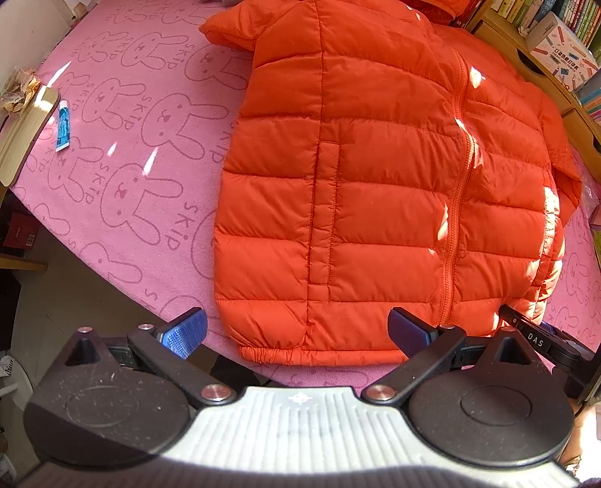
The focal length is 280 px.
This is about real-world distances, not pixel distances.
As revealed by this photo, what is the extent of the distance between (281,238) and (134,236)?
0.534ft

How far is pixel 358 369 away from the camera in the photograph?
0.31m

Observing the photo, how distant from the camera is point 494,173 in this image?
0.911ft

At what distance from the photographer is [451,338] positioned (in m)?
0.09

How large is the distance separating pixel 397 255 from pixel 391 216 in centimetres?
4.5

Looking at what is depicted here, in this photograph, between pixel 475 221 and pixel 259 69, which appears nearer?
pixel 259 69

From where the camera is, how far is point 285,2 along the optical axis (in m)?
0.22

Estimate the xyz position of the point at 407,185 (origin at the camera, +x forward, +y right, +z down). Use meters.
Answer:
(0.286, 0.118, -0.064)

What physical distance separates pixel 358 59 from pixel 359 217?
0.16m

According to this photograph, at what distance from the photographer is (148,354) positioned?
76mm

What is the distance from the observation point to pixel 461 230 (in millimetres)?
311

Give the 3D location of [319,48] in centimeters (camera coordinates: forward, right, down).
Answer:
(21.7, 1.9, -18.2)

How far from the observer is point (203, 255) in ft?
0.92

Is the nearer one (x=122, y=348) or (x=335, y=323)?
(x=122, y=348)

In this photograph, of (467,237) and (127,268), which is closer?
(127,268)

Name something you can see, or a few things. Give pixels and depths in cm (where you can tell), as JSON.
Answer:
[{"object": "blue tube", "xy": [63, 126]}, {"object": "wooden board", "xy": [23, 131]}, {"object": "orange hooded puffer jacket", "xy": [376, 188], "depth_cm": 28.1}, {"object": "pink bunny cloth", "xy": [132, 150], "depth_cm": 27.1}]

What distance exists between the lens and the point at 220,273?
256mm

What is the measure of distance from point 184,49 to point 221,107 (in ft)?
0.41
